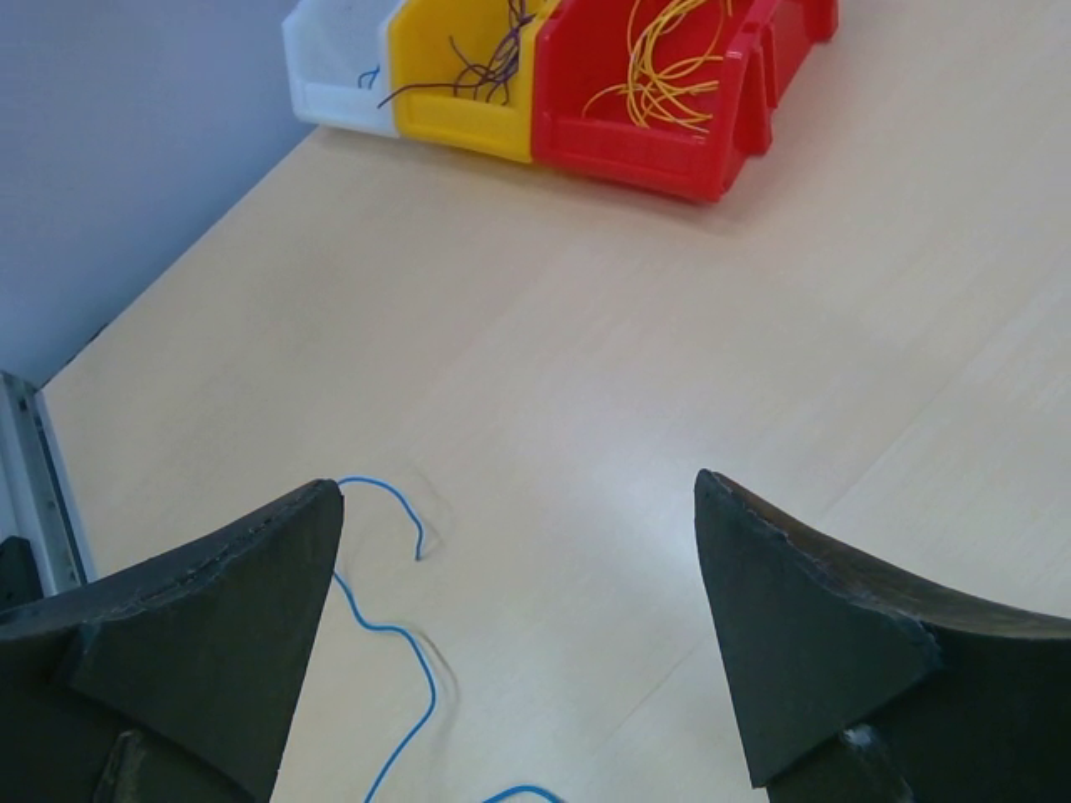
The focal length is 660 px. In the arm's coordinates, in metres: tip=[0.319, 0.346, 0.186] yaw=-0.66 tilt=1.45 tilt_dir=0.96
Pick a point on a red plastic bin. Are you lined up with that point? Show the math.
Red plastic bin: at (767, 37)
Where the gripper would land if lowered straight down: (667, 642)
Error right in the picture ≈ 0.095 m
Error up in the picture ≈ 0.254 m
Picture right, in the arm's axes = (cos(yaw), sin(yaw)) = (cos(-0.66), sin(-0.66)) = (0.790, -0.613)
Picture up, in the arm's axes = (-sin(yaw), cos(yaw)) = (0.613, 0.790)
Move = error right * picture right + error up * picture up = 0.095 * (0.790, -0.613) + 0.254 * (0.613, 0.790) = (0.231, 0.142) m
New position = tip + move = (0.319, 0.346) + (0.231, 0.142) = (0.550, 0.488) m
Distance to move = sqrt(0.231^2 + 0.142^2) = 0.271 m
Lined up (within 0.02 m)? 0.271 >= 0.02, so no
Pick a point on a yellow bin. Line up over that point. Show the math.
Yellow bin: at (437, 112)
Where the gripper would land if lowered straight down: (667, 642)
Error right in the picture ≈ -0.101 m
Error up in the picture ≈ 0.331 m
Picture right, in the arm's axes = (cos(yaw), sin(yaw)) = (cos(-0.66), sin(-0.66)) = (0.790, -0.613)
Picture up, in the arm's axes = (-sin(yaw), cos(yaw)) = (0.613, 0.790)
Move = error right * picture right + error up * picture up = -0.101 * (0.790, -0.613) + 0.331 * (0.613, 0.790) = (0.123, 0.323) m
New position = tip + move = (0.319, 0.346) + (0.123, 0.323) = (0.442, 0.669) m
Distance to move = sqrt(0.123^2 + 0.323^2) = 0.346 m
Lined up already (within 0.02 m)? 0.346 >= 0.02, so no
